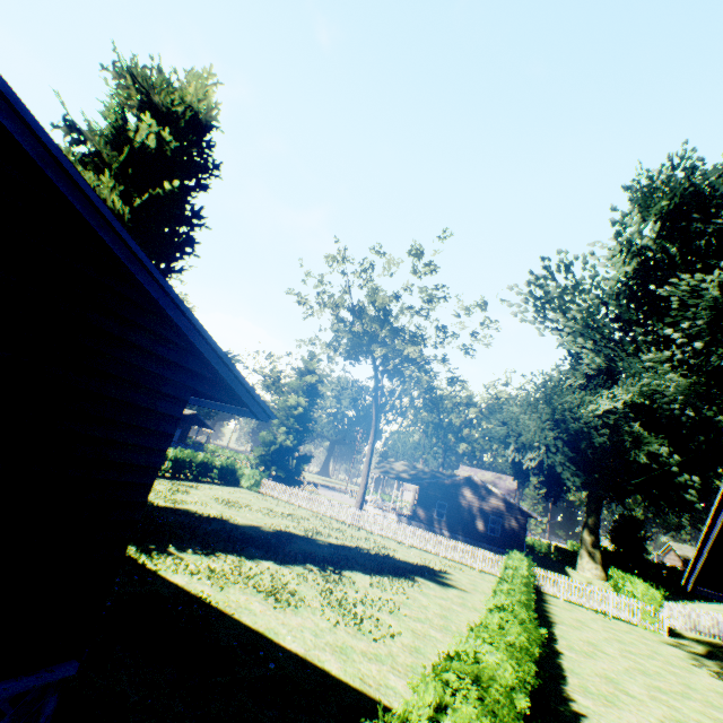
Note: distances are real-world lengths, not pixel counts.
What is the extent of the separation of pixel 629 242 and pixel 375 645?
16193 mm

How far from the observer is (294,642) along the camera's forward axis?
8.38m

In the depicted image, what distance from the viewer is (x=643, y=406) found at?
30641 mm

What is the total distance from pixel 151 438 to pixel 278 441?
119ft

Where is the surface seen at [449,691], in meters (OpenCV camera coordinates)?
(1.12, 4.23, 4.63)

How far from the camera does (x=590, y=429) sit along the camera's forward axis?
30.6 meters

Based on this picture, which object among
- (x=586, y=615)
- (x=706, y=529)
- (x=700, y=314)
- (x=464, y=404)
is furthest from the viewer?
(x=464, y=404)

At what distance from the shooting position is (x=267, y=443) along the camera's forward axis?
39.5 meters

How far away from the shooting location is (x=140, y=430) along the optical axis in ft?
15.4

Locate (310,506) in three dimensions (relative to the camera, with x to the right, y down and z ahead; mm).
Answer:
(-4370, 12342, 30734)

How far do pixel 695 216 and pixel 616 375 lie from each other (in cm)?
2980

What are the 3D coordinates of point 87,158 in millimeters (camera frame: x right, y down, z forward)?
(-11687, -8651, 15422)

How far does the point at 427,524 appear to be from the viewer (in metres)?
35.3

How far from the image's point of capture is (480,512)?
33906mm

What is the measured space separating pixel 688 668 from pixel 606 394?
24605 mm

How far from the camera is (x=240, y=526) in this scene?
18156 mm

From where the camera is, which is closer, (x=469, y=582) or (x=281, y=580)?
(x=281, y=580)

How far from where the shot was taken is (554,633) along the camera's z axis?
14836mm

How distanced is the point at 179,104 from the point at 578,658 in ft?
92.8

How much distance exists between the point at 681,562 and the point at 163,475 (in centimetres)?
7034

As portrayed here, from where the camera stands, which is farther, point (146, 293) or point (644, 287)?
point (644, 287)

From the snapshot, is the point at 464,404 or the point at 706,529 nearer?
the point at 706,529

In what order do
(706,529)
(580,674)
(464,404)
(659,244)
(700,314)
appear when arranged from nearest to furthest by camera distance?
(706,529)
(700,314)
(580,674)
(659,244)
(464,404)
